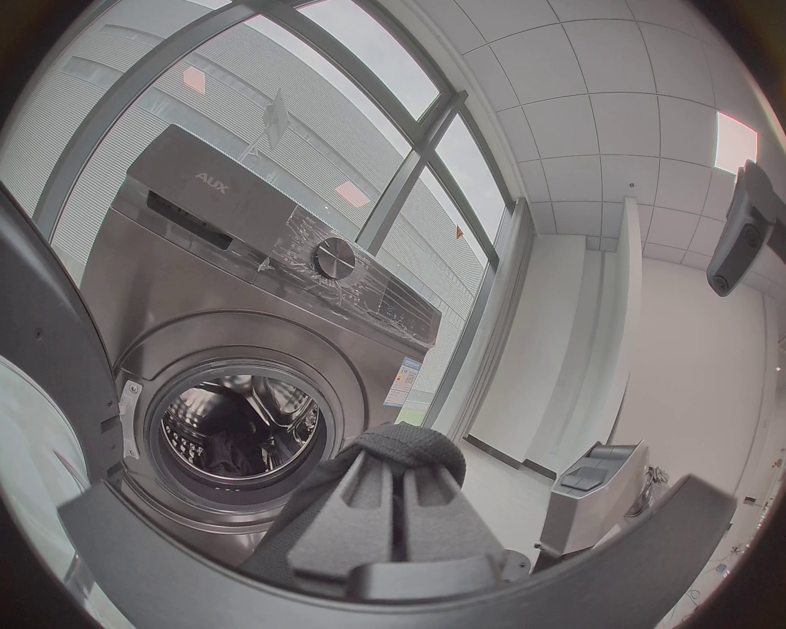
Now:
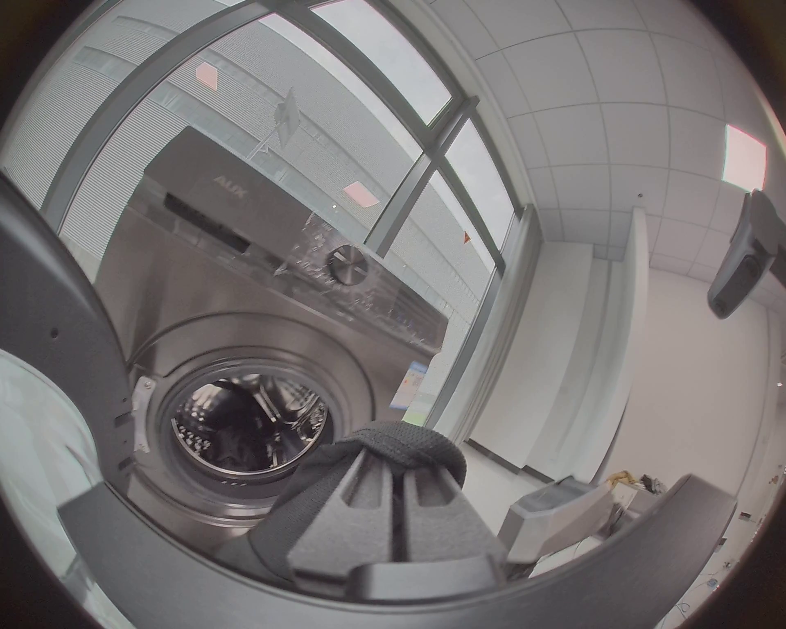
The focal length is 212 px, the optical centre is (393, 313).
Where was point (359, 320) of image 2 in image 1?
[348, 315]
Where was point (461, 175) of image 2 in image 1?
[452, 170]
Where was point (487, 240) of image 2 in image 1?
[479, 235]
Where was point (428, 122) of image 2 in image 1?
[417, 118]
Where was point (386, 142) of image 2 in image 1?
[375, 140]
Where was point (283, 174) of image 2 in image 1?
[274, 176]
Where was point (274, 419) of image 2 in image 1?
[268, 423]
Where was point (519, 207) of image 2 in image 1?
[511, 201]
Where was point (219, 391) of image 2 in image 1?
[212, 396]
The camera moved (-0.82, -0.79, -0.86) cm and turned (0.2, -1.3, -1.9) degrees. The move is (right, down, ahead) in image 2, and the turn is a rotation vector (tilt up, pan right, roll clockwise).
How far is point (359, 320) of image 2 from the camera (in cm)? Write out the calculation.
Match in image 1: (348, 315)
Lens distortion: small
With the camera's turn undone = (348, 315) rotated by (-0.2, 1.3, 1.9) degrees = (353, 314)
Disparity in x = 353 - 359 = -6 px, too small to triangulate
Depth ~ 33.2 cm
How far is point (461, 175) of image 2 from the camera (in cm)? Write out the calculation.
Match in image 1: (452, 170)
Lens distortion: too large to triangulate
Depth ~ 150.2 cm
